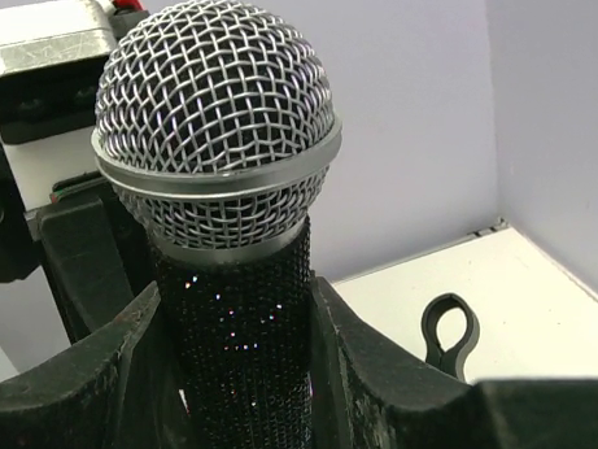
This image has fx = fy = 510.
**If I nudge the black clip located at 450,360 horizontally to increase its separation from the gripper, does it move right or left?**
right

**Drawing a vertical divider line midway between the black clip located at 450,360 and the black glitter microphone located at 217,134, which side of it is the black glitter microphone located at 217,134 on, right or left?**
left

